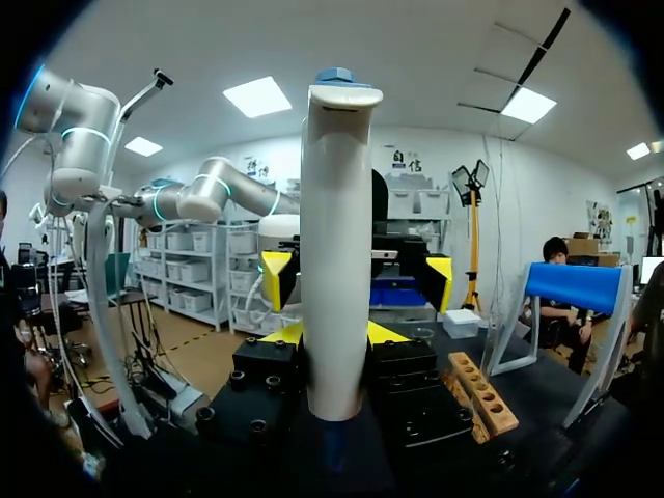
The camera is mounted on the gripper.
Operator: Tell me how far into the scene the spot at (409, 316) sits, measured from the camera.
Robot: 219.7 cm
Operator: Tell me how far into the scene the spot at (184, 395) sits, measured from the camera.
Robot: 65.3 cm
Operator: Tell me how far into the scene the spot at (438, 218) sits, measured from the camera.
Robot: 187.7 cm
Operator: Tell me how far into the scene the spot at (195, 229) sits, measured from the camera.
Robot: 284.2 cm
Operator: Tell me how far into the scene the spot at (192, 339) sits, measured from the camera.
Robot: 186.7 cm
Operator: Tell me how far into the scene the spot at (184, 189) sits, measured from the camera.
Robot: 50.4 cm
